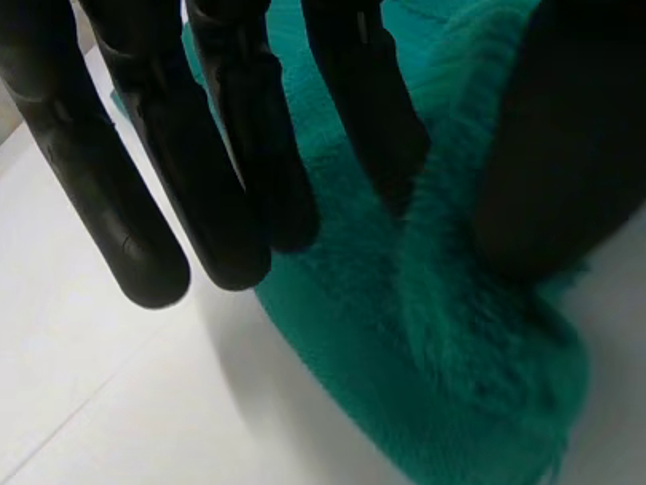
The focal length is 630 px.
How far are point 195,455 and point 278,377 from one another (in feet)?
0.098

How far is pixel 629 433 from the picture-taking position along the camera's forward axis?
99 mm

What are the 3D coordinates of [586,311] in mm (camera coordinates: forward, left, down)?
(116, -49, 13)

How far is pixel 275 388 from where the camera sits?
0.505 feet

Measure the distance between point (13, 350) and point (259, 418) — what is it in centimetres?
17.7

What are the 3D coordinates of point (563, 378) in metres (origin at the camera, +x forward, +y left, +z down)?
(0.110, -0.043, 0.024)

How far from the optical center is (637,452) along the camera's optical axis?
96mm

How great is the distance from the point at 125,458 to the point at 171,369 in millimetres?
29

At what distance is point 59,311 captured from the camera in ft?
0.883

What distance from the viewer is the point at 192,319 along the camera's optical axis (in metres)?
0.198

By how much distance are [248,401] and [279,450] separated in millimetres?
21

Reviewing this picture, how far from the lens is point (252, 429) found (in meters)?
0.149

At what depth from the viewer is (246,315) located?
0.591 ft

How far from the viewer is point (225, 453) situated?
150 millimetres

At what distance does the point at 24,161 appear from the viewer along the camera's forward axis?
51.6 cm

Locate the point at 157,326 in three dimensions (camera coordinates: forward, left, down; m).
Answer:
(0.209, 0.056, 0.028)

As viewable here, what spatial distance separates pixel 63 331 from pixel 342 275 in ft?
0.493
